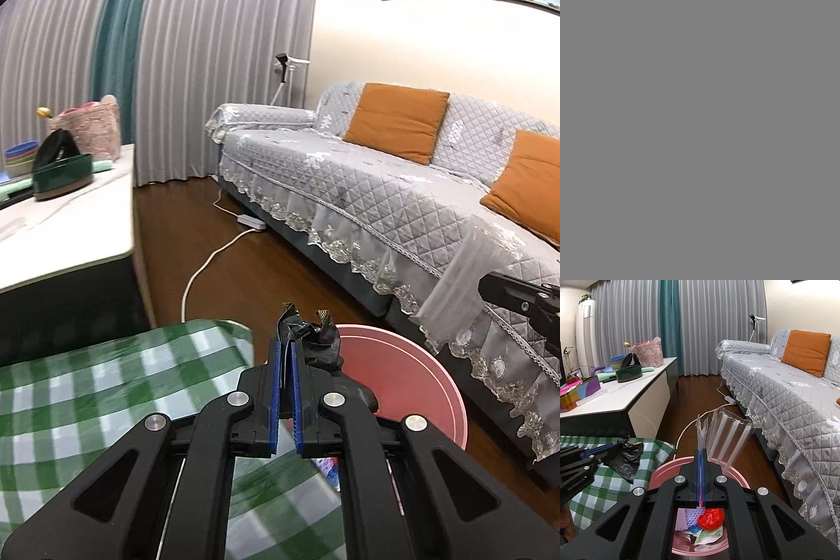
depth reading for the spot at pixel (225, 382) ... 22.1cm
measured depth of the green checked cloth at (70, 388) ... 18.4cm
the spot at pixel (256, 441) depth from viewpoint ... 6.1cm
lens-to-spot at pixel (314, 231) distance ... 78.6cm
